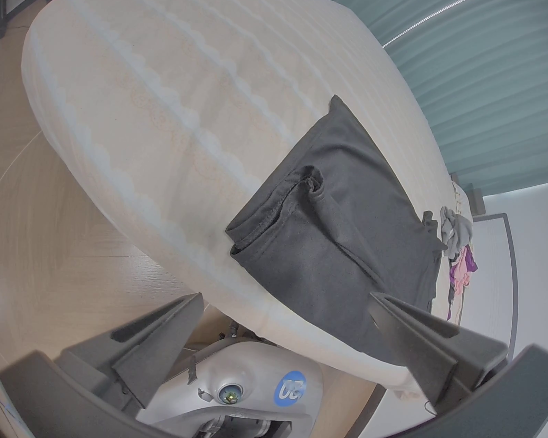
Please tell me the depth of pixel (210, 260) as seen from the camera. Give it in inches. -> 5.5
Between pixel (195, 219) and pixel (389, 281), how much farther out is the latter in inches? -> 4.6
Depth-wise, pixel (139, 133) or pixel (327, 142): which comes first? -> pixel (139, 133)
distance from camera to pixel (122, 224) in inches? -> 4.7
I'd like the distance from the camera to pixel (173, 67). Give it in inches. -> 5.0
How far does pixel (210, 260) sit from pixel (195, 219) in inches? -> 1.4
